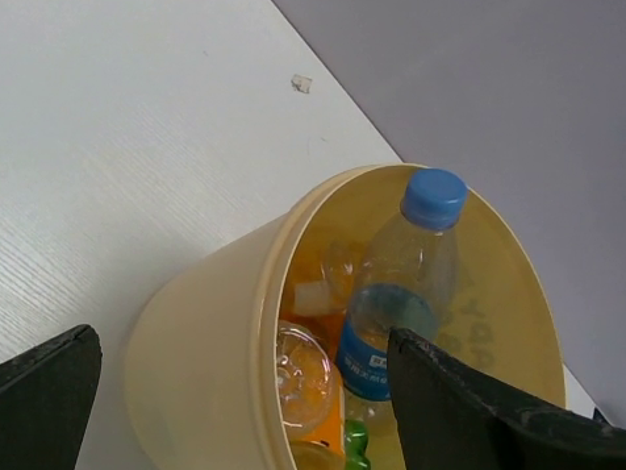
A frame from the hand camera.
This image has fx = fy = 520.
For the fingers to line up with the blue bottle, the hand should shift 10 centimeters to the right.
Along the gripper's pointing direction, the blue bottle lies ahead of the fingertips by 12 centimeters.
